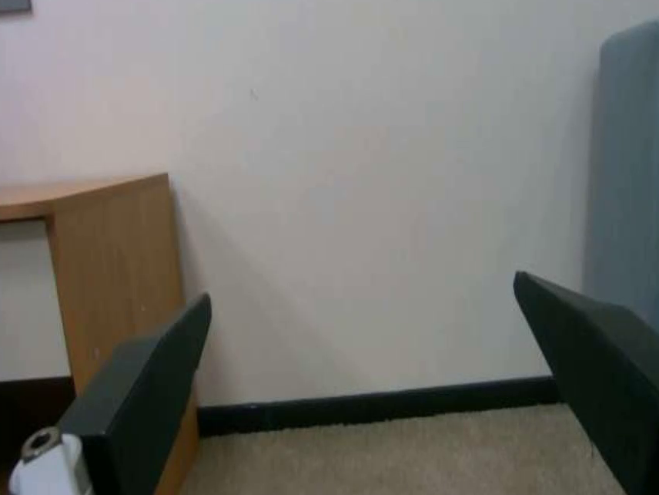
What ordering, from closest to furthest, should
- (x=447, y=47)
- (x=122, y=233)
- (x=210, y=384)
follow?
1. (x=122, y=233)
2. (x=447, y=47)
3. (x=210, y=384)

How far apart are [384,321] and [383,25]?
423mm

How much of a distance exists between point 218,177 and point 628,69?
27.78 inches

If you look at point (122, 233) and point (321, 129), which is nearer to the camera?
point (122, 233)

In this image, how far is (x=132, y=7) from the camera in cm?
67.3

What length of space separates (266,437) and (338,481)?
0.18 meters

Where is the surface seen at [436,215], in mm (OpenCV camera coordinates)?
(209, -47, 729)

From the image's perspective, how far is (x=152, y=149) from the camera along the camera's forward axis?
71.1 centimetres

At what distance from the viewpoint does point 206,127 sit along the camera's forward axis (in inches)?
27.72

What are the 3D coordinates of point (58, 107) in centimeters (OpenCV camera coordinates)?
(-50.2, -19.4, 69.9)

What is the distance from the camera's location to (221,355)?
0.78 meters

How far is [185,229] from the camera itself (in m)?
0.73

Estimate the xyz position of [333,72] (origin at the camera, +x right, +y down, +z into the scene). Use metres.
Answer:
(0.009, -0.239, 0.688)

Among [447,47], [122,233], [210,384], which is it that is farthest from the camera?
[210,384]

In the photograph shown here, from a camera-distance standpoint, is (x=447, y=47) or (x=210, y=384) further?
(x=210, y=384)

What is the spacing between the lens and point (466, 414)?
791 millimetres

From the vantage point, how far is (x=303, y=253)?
0.74 m

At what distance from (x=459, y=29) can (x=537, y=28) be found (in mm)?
142

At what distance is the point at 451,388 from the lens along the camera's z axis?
0.79 metres

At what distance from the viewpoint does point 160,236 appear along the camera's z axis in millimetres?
663

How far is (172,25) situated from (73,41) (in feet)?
0.60

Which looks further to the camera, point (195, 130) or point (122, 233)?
point (195, 130)

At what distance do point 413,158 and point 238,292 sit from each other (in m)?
0.40
